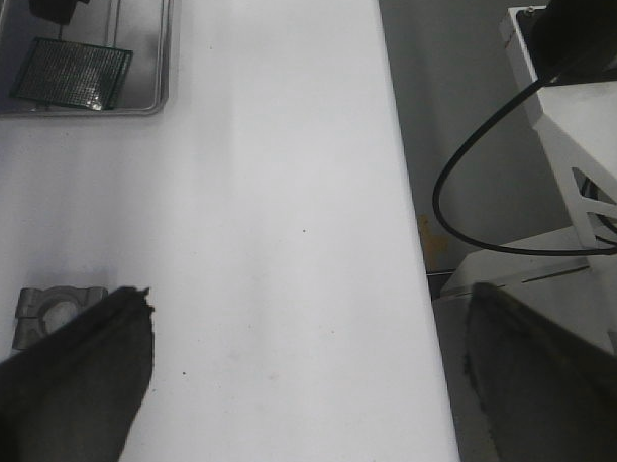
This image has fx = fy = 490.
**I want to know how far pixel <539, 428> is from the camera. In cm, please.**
About 8.4 cm from the camera.

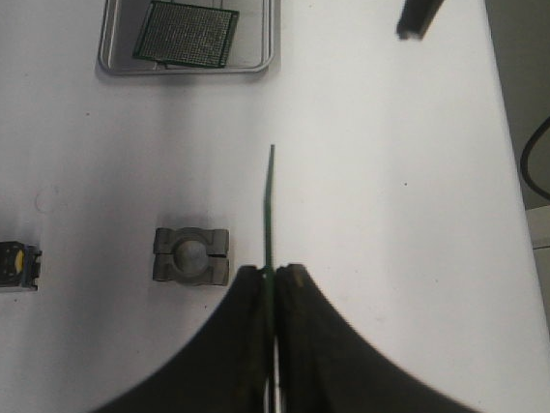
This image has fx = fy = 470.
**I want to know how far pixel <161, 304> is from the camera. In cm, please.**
About 33.6 cm from the camera.

